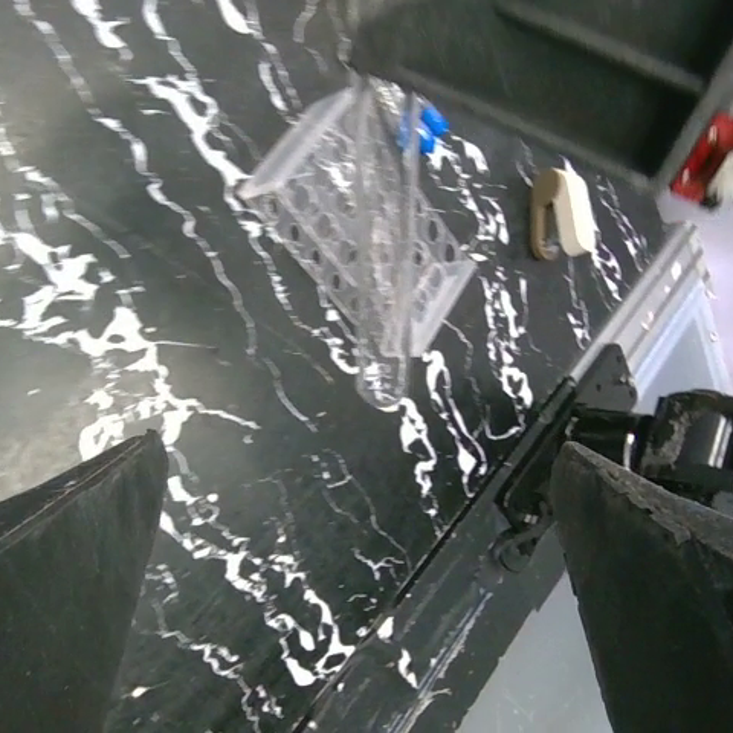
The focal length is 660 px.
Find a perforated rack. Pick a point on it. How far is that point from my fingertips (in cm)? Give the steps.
Where the fingertips would meet: pixel (353, 451), depth ~ 14.9 cm
Perforated rack: pixel (333, 187), depth ~ 38.0 cm
Ahead = object depth - fingertip depth = 38.0 - 14.9 = 23.1 cm
Right of the fingertips ~ -1.5 cm
Down from the fingertips ~ -12.5 cm
Straight-line distance = sqrt(ahead**2 + right**2 + down**2) = sqrt(23.1**2 + (-1.5)**2 + (-12.5)**2) = 26.3 cm
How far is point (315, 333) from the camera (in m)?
0.38
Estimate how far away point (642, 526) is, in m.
0.10
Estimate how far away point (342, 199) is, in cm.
38.4
